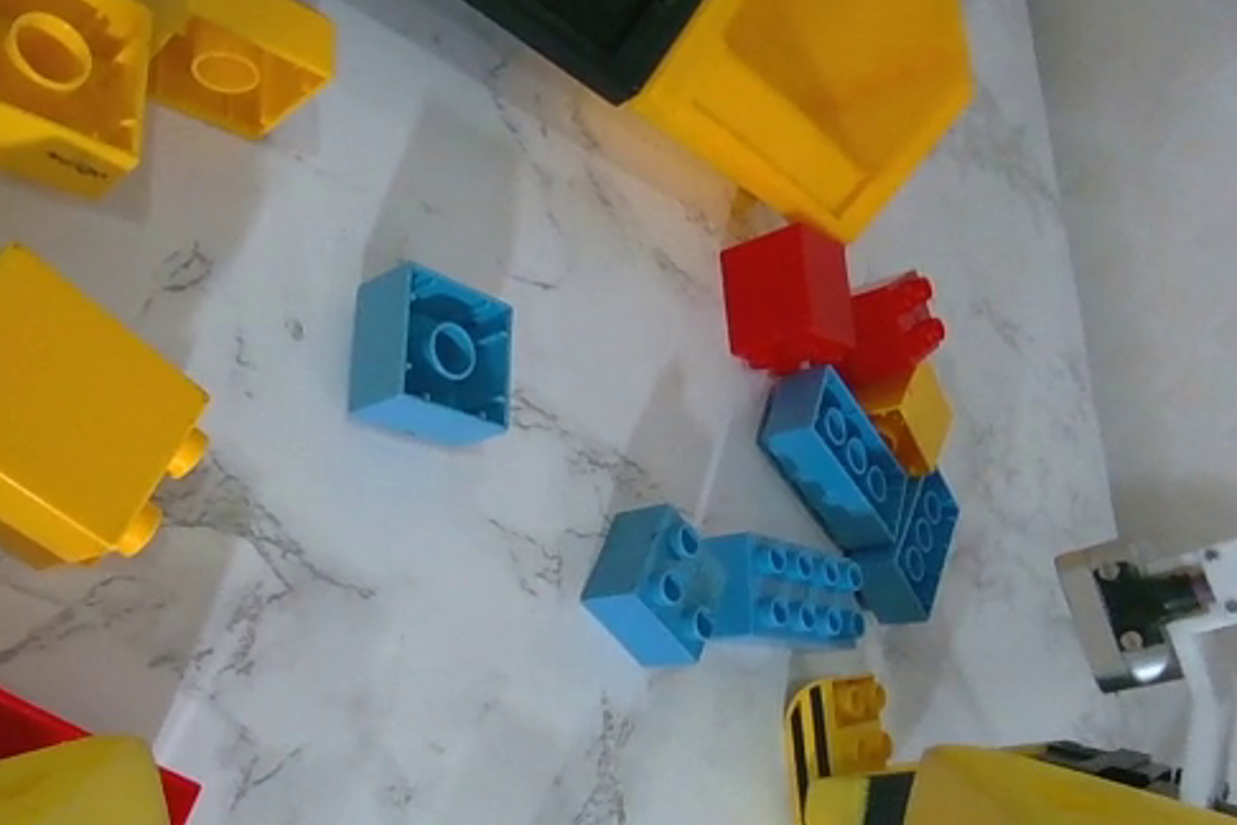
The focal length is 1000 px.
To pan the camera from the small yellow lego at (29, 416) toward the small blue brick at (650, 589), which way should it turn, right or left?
Right.
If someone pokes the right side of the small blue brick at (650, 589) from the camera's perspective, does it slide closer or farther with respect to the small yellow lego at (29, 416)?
Closer.
